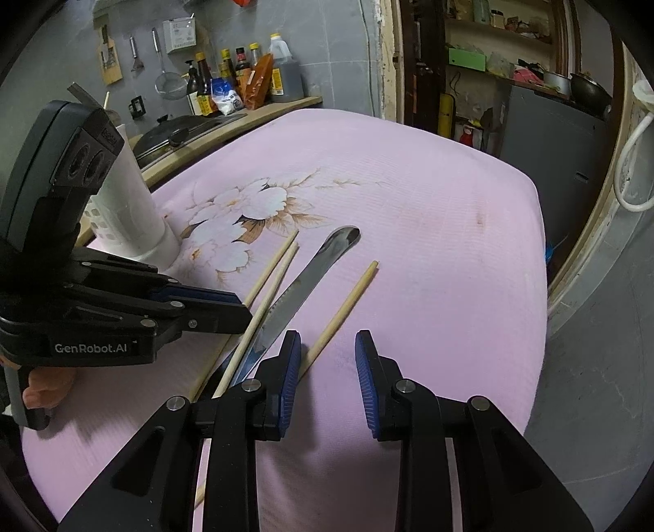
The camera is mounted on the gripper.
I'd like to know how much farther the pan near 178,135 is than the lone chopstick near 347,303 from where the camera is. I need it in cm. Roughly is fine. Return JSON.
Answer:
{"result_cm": 20}
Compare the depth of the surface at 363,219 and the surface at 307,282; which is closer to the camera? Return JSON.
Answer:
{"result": "surface at 307,282"}
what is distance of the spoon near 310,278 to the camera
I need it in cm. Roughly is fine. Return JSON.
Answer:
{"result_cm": 17}
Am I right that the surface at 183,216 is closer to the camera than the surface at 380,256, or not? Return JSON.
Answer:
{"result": false}
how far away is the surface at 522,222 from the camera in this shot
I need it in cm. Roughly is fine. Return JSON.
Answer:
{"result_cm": 18}
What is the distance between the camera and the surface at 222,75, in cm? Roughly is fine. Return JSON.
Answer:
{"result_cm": 65}
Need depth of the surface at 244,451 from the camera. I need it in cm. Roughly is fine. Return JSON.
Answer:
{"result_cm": 5}
